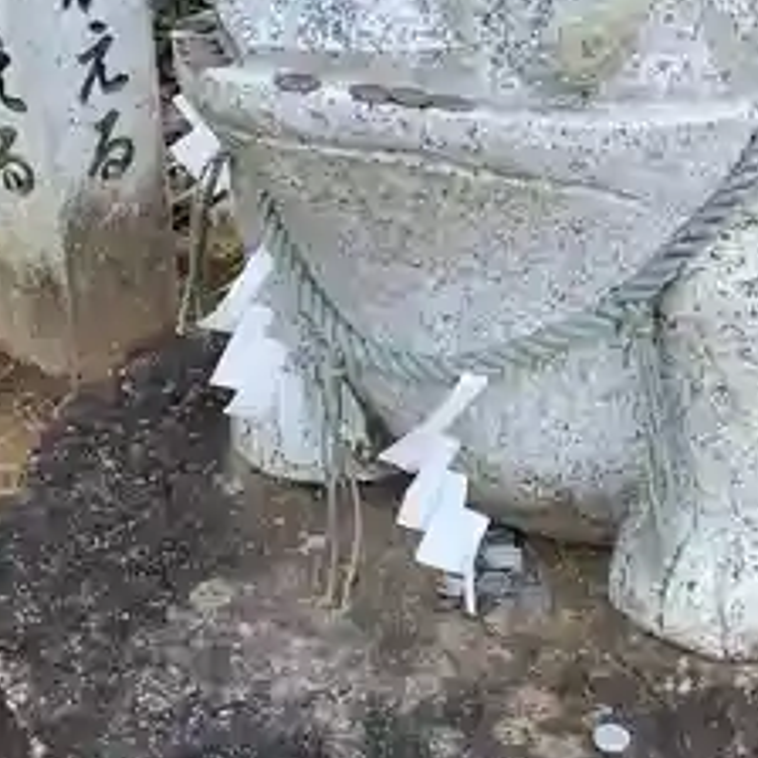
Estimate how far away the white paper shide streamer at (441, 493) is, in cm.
146.1
